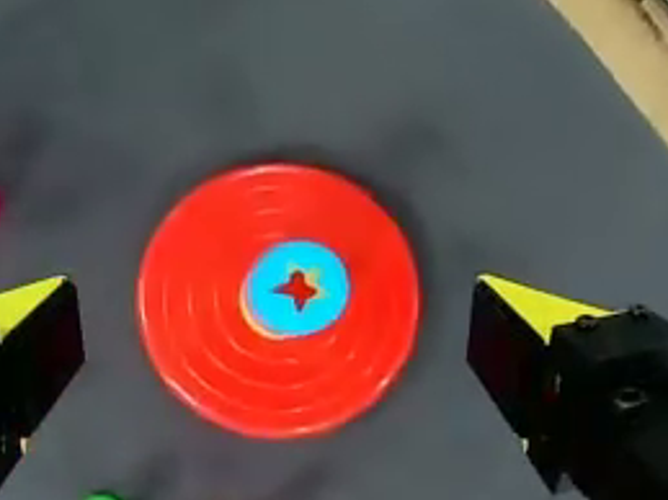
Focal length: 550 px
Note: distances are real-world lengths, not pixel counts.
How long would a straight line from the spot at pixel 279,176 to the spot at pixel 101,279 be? Straight line: 0.132 meters.
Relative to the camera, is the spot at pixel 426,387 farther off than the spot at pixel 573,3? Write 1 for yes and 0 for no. 0
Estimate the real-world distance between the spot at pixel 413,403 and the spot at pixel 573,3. About 1.394 meters, straight-line.
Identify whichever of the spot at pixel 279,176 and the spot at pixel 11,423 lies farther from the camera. My answer is the spot at pixel 279,176.
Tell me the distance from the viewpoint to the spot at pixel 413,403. I'd say 0.346 meters.
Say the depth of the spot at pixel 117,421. About 0.315 meters from the camera.
